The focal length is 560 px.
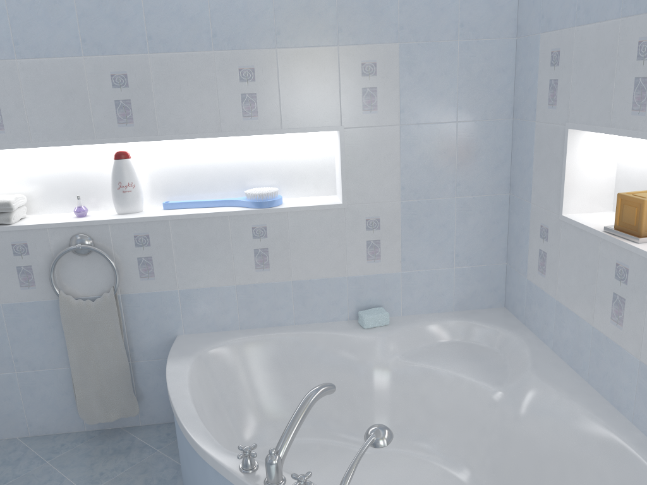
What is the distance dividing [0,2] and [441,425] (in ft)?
7.83

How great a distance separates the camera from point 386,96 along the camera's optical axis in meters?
2.37

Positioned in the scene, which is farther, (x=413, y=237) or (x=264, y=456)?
(x=413, y=237)

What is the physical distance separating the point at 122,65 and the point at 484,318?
74.6 inches

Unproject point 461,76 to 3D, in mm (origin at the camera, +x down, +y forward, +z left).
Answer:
(-706, 2376, -585)

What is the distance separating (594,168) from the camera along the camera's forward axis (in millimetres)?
2047

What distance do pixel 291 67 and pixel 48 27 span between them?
0.95 m

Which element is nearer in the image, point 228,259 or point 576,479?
point 576,479

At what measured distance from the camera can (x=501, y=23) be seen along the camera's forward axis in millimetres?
2334

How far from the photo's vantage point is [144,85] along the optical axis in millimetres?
2256

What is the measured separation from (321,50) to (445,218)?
912 millimetres

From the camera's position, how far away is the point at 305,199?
2598 mm

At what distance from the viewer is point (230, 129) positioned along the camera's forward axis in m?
2.34

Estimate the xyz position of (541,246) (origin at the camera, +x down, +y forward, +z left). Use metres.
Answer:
(0.02, 2.27, -0.89)

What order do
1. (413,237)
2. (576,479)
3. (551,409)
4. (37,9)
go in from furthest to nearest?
(413,237) > (37,9) > (551,409) > (576,479)

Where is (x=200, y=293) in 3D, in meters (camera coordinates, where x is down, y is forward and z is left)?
(0.23, 2.51, 0.55)

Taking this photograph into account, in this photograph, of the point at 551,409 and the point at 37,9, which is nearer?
the point at 551,409

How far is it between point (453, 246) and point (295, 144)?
0.86 metres

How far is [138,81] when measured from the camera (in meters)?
2.25

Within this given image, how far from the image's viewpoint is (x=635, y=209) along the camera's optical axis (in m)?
1.73

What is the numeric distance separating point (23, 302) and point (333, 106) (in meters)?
1.59

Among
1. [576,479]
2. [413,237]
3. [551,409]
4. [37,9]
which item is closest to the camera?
[576,479]

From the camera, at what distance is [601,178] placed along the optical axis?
6.76 feet
